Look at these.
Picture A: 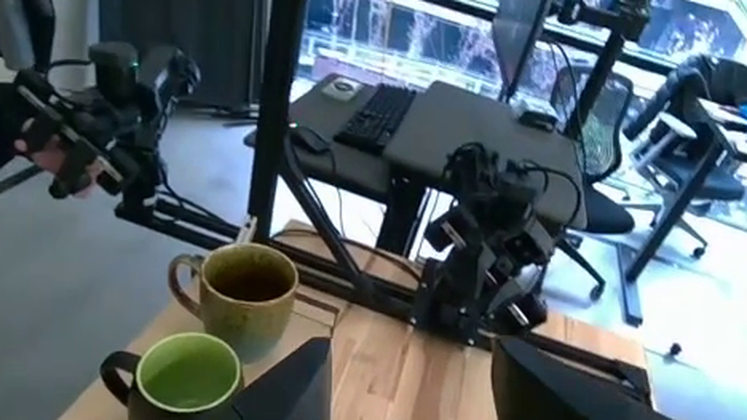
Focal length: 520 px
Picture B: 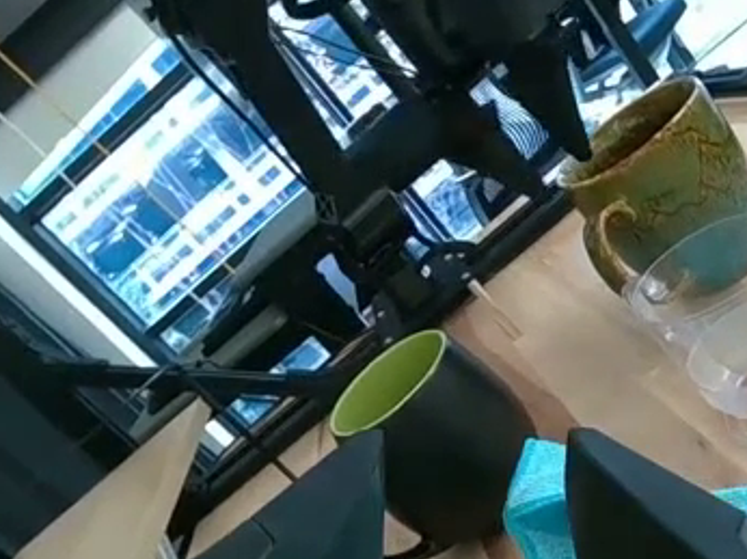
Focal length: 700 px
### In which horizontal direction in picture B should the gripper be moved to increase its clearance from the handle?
left

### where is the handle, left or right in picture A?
left

